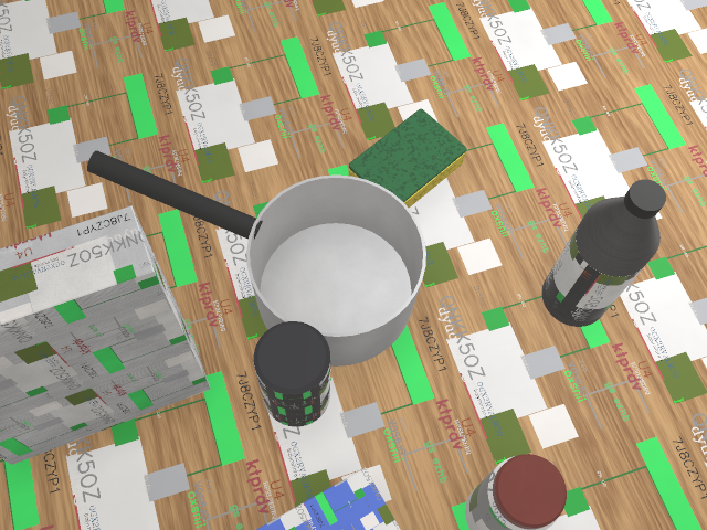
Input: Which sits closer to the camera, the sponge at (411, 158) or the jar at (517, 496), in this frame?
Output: the jar
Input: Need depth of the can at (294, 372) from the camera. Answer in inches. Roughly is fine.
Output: approximately 26 in
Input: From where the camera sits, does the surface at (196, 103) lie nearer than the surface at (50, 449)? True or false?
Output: false
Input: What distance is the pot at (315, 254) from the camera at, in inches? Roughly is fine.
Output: approximately 33 in
